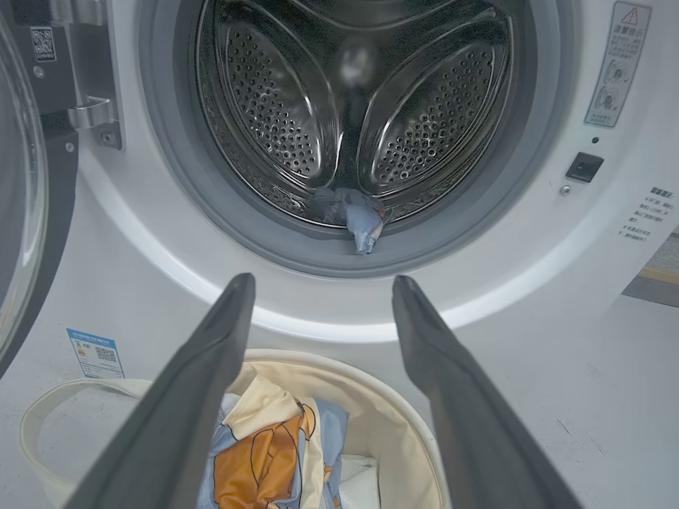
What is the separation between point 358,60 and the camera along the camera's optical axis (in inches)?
20.75

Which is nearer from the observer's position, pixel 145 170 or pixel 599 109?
pixel 599 109

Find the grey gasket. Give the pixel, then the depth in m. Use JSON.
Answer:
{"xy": [167, 142], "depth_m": 0.294}

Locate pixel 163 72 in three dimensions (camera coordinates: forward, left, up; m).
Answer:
(0.262, 0.138, 0.142)

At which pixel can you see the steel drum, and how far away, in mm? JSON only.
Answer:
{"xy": [351, 106], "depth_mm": 560}

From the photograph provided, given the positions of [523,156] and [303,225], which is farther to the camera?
[303,225]

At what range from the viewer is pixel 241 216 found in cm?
34.2

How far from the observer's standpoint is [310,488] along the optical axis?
1.066ft

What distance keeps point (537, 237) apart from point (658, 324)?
103.5 centimetres

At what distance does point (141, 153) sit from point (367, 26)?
1.270 ft

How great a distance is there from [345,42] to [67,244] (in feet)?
1.51

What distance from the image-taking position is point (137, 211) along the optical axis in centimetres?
33.8

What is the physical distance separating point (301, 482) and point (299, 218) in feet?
0.86

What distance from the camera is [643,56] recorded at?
229 millimetres

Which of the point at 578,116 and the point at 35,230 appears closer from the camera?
the point at 35,230

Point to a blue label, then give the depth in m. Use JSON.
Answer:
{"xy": [95, 353], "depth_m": 0.456}

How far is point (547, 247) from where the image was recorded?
323mm

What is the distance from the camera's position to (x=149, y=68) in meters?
0.26

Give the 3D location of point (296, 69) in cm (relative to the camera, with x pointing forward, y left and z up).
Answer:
(55.4, 7.0, 30.1)

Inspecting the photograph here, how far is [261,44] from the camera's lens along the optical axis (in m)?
0.54
